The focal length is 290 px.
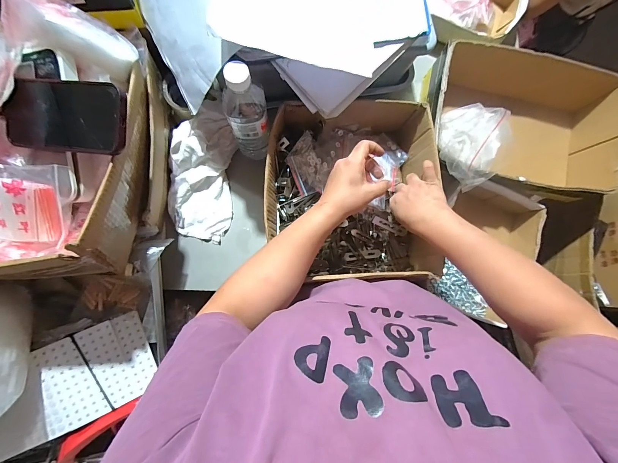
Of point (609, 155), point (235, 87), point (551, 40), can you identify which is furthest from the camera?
point (551, 40)

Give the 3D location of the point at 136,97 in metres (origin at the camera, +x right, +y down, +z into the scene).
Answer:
(-0.247, -0.192, 0.410)

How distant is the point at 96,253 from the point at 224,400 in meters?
0.254

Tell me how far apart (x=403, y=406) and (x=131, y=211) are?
41.9cm

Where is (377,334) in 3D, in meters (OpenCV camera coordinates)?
(0.065, 0.097, 0.272)

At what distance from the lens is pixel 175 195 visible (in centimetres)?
55.0

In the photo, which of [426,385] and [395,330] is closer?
[426,385]

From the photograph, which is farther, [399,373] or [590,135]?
[590,135]

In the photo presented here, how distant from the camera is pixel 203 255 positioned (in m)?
0.551

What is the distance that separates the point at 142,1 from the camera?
449 millimetres

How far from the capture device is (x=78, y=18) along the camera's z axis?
0.360 meters

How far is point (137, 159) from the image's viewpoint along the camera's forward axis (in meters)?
0.421

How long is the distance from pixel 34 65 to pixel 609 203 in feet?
3.229

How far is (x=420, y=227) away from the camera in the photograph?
419mm

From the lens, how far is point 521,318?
329mm

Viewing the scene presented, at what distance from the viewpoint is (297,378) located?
22.5cm

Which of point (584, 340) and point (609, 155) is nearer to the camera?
point (584, 340)

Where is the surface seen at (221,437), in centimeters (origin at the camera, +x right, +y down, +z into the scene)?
(-5.7, 13.3, 18.6)

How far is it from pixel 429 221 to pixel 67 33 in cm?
53.1

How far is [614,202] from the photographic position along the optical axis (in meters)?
0.559

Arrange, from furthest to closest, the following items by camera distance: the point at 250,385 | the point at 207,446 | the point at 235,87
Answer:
1. the point at 235,87
2. the point at 250,385
3. the point at 207,446

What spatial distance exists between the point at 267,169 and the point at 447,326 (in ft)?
1.081

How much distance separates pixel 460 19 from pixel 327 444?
78.2cm
